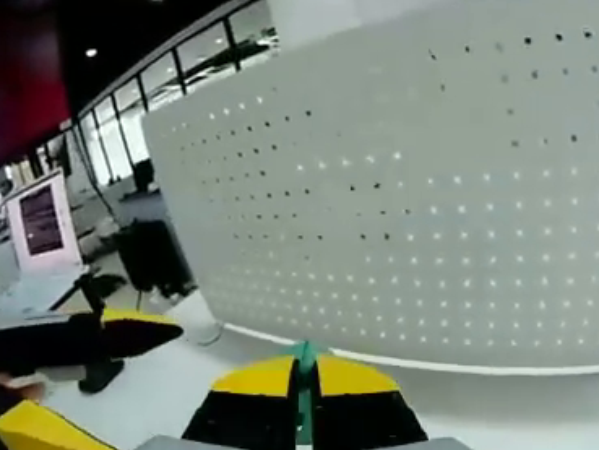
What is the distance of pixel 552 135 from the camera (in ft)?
0.666

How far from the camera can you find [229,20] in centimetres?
349.6

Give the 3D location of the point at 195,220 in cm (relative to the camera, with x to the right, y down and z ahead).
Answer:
(-15.0, -0.6, 48.1)

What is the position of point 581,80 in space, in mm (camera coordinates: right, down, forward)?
(209, -101, 171)

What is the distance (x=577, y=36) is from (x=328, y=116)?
229 millimetres

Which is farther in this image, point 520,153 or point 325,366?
point 520,153

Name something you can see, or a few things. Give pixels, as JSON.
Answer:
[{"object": "green hook", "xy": [302, 359]}]

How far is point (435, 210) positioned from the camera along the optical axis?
28.5 centimetres

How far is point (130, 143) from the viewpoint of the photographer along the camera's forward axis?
16.970 ft

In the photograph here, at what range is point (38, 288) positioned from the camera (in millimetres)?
639

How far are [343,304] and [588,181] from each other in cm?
29.2

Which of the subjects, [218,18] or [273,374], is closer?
[273,374]

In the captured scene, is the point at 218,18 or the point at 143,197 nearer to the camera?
the point at 143,197

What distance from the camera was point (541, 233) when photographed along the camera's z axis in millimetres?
238

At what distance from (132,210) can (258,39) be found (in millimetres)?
2301

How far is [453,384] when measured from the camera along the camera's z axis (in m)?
0.329

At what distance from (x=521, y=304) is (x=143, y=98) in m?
5.657

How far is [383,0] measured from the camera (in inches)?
85.12
